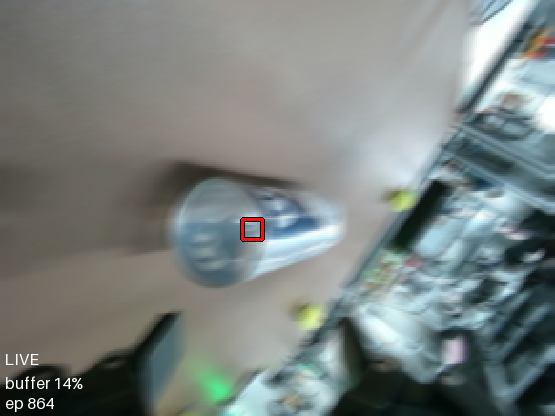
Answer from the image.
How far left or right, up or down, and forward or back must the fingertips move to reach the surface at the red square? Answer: left by 0.011 m / up by 0.041 m / forward by 0.089 m
